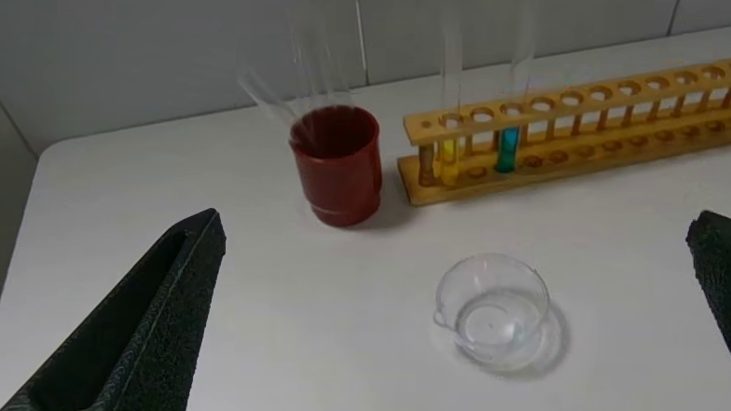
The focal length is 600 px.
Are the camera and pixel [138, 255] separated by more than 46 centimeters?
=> yes
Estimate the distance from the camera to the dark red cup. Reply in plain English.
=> Depth: 51.6 centimeters.
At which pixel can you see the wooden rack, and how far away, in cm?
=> [629, 114], 59.2 centimeters
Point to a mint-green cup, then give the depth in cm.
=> No mint-green cup in view, so I can't say.
